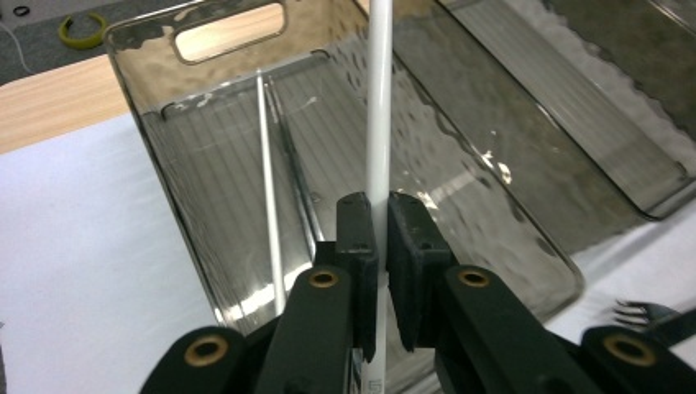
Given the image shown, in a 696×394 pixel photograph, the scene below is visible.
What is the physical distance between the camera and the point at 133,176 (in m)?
0.256

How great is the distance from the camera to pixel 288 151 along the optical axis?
0.271 meters

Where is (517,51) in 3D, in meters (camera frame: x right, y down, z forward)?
(0.162, -0.138, 0.336)

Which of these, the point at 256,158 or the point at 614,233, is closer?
the point at 614,233

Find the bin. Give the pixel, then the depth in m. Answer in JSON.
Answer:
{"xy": [140, 56], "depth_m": 0.243}

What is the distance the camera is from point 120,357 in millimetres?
206

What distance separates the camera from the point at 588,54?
1.046 feet

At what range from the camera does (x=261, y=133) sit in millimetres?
274

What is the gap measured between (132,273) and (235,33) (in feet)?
0.614

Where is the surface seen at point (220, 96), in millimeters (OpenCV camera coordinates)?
(-104, -83, 290)

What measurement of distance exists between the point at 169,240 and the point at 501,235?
210 mm

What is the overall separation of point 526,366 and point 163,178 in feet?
0.580

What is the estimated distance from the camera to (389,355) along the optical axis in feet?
0.704

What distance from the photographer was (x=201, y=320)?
0.714 ft

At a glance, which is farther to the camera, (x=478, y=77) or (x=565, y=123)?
(x=565, y=123)

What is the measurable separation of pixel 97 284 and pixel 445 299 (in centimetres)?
23.7

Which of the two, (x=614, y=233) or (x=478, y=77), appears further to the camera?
(x=478, y=77)

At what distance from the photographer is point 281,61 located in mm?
307
